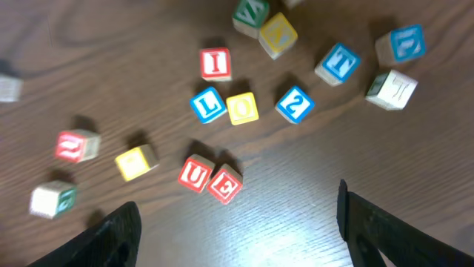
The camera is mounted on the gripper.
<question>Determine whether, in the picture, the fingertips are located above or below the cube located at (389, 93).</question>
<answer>Below.</answer>
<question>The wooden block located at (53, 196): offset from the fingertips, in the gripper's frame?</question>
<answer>8.3 inches to the left, 4.4 inches down, 5.8 inches forward.</answer>
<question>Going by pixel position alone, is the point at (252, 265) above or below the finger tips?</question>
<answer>Below.</answer>
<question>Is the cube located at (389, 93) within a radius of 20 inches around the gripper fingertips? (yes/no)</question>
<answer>Yes.</answer>
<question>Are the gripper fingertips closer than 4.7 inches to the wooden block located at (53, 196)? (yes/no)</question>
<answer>No.</answer>
